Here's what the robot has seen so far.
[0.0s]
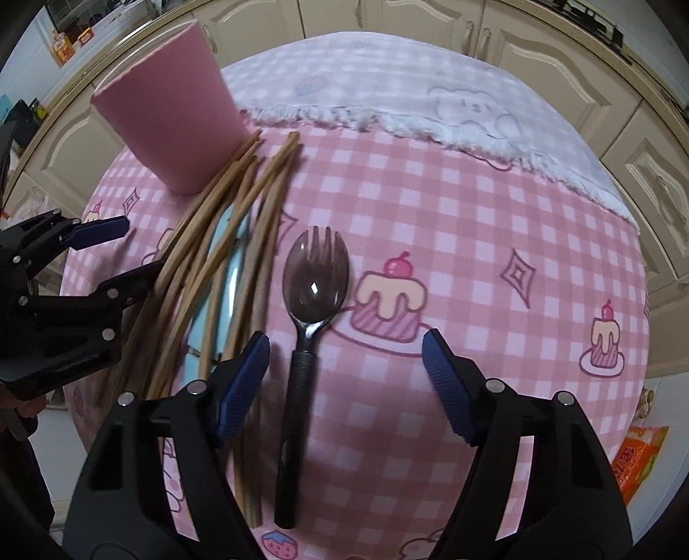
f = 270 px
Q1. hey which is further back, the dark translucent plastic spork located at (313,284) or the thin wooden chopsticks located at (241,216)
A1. The thin wooden chopsticks

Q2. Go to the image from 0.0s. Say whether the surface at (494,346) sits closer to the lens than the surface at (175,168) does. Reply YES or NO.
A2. YES

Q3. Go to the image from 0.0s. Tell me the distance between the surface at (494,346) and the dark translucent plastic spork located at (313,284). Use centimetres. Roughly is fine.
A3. 10 cm

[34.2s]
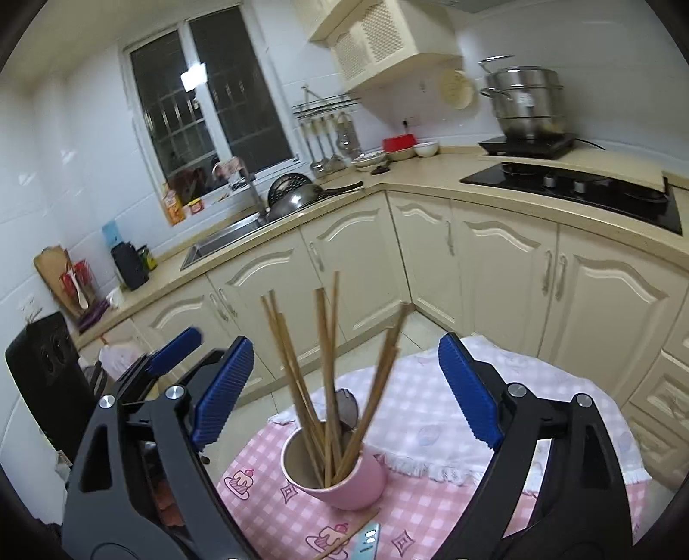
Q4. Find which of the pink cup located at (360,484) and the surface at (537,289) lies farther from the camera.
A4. The surface at (537,289)

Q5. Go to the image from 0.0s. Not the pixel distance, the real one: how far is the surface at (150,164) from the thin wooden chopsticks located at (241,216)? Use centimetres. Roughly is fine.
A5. 8 cm

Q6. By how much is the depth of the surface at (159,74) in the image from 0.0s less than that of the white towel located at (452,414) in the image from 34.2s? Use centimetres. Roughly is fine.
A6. 20 cm

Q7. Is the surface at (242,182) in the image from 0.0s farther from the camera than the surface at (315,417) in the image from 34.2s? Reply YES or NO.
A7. NO

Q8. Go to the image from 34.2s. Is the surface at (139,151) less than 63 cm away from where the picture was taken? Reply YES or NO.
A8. NO

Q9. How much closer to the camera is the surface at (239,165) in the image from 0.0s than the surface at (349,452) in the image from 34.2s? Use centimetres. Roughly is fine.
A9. 3 cm

